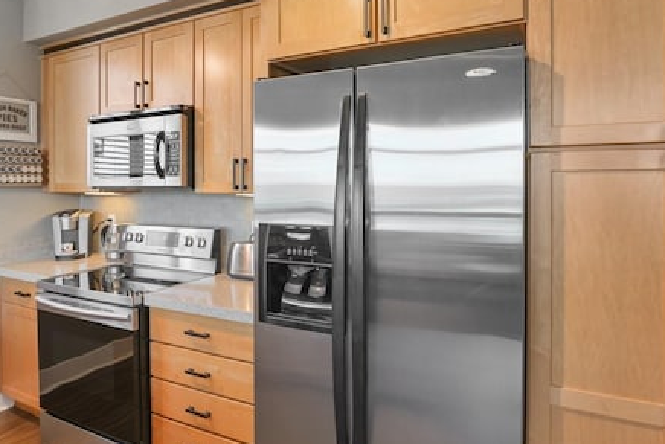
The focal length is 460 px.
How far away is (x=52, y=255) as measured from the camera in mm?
3062

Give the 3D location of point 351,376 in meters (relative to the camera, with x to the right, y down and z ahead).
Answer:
(0.05, 0.51, 1.59)

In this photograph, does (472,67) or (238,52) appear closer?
(472,67)

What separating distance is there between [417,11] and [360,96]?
0.37 meters

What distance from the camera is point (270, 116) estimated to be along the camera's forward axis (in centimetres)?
167

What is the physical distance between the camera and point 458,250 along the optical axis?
4.69ft

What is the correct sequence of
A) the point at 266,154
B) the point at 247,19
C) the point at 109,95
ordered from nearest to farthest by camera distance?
the point at 266,154 → the point at 247,19 → the point at 109,95

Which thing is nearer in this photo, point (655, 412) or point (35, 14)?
point (655, 412)

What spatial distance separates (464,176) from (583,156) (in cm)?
34

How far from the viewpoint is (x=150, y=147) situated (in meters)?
2.42

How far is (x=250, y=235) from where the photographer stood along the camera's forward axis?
2597mm

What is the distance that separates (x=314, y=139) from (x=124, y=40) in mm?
1730

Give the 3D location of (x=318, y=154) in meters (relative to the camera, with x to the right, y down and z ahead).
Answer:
(-0.06, -0.24, 1.59)

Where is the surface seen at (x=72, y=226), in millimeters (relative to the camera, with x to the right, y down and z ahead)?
(-1763, 31, 2930)

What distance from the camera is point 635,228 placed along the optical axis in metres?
1.37

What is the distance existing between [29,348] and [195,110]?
5.68 feet

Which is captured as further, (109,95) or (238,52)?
(109,95)

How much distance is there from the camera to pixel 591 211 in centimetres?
141

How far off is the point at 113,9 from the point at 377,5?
167cm

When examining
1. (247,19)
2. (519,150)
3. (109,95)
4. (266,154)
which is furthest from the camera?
(109,95)

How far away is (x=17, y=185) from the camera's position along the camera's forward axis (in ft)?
9.05

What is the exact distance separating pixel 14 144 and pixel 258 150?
2.13 m

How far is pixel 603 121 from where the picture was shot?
1370mm
